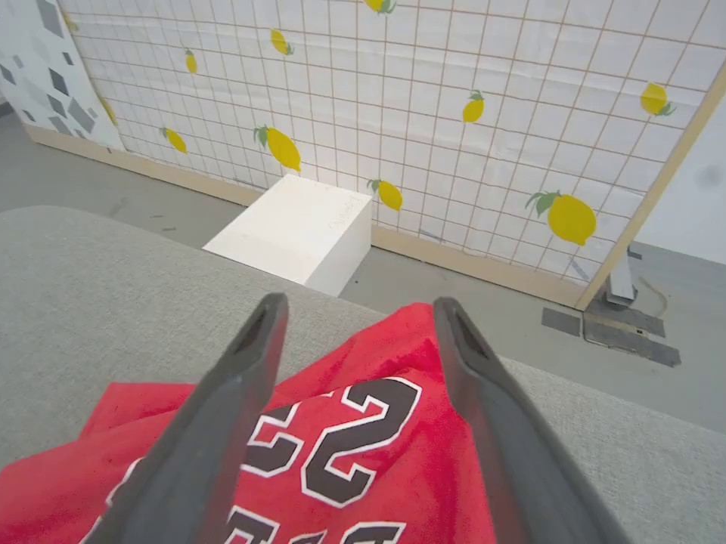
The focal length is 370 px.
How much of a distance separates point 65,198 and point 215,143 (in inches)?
21.37

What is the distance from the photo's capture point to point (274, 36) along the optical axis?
2.124ft

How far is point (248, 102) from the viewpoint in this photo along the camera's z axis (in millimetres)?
764

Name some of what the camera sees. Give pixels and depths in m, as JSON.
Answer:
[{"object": "garment", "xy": [348, 430], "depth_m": 0.207}, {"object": "lemon-print screen", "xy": [469, 91], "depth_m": 0.584}, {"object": "white box", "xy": [295, 234], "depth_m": 0.705}]

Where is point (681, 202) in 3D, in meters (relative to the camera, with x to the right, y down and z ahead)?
(0.622, -0.137, 0.730)

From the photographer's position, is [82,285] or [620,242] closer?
[82,285]

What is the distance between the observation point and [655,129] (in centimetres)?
51.9

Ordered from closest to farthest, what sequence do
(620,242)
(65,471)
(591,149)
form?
(65,471), (591,149), (620,242)

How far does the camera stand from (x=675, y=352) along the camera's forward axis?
0.704m

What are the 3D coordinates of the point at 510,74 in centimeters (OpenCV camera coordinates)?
(21.8, -29.1, 54.8)

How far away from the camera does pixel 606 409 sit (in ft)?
0.843

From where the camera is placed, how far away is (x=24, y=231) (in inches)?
14.74

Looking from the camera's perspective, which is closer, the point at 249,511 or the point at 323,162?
the point at 249,511

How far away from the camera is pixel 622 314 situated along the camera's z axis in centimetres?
76.5

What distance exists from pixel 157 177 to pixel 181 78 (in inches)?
14.75

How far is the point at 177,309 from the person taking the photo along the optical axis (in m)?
0.293

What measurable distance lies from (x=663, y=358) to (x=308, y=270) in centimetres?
67.0

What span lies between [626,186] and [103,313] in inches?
27.67
